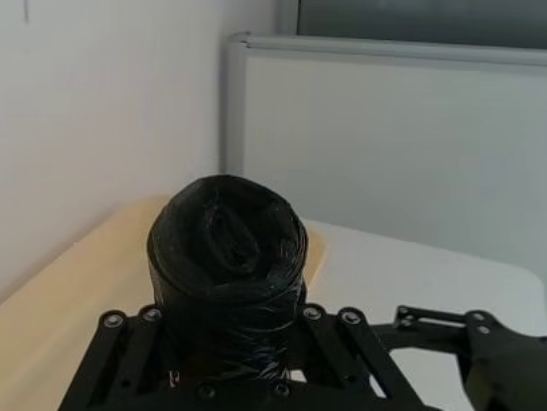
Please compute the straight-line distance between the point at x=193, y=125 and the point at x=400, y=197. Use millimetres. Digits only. 413
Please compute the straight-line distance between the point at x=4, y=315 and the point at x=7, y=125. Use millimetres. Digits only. 180
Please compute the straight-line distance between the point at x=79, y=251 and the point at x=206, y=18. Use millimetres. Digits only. 461
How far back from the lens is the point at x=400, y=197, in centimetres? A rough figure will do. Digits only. 101
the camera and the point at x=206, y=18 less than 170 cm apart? Yes
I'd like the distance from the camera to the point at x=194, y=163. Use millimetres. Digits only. 907
